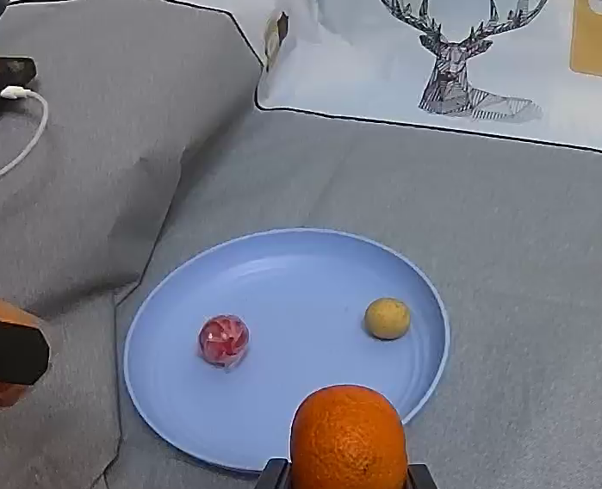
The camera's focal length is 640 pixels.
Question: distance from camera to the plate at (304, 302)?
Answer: 43.6 cm

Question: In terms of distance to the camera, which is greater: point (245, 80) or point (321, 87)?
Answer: point (321, 87)

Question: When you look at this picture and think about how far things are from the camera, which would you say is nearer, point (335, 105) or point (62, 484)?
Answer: point (62, 484)

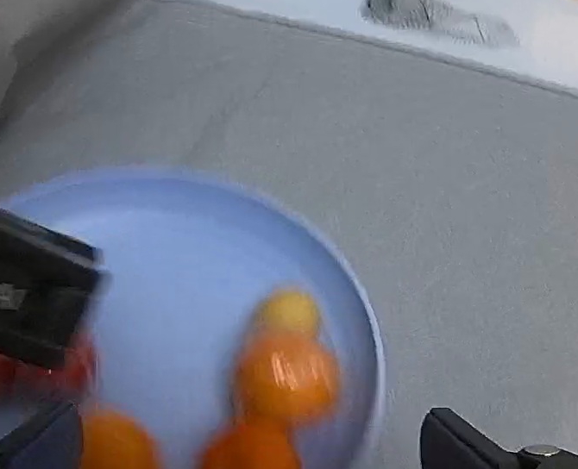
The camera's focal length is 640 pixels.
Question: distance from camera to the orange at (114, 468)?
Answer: 19.5 cm

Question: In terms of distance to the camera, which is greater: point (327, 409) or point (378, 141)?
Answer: point (378, 141)

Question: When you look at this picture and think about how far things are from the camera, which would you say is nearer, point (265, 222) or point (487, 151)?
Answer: point (265, 222)

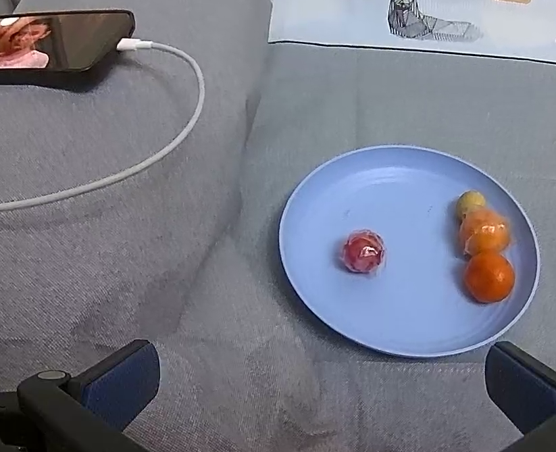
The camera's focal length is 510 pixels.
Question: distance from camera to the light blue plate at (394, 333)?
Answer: 33.8 cm

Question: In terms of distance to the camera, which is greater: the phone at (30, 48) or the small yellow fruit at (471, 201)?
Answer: the small yellow fruit

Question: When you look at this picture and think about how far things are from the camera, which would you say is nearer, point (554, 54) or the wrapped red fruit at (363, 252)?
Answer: the wrapped red fruit at (363, 252)

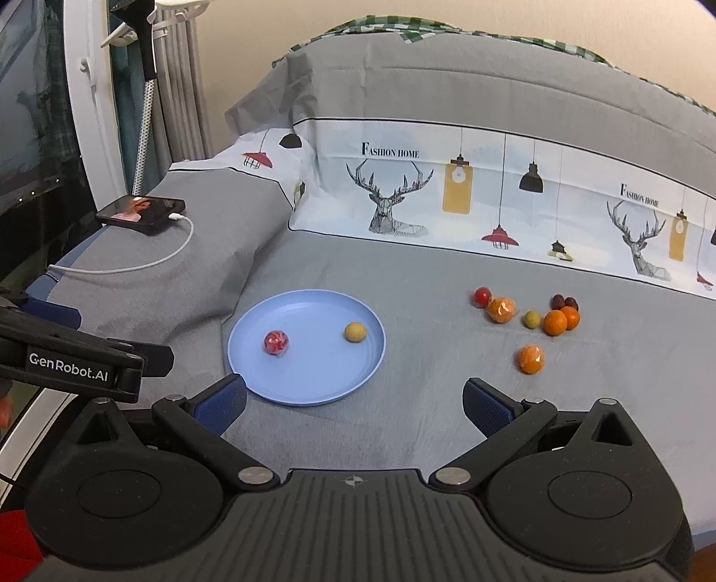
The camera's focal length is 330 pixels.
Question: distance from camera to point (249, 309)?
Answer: 49.6 cm

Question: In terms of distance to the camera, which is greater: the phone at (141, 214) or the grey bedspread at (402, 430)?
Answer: the phone

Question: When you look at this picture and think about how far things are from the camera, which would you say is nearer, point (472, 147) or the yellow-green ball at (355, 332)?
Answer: the yellow-green ball at (355, 332)

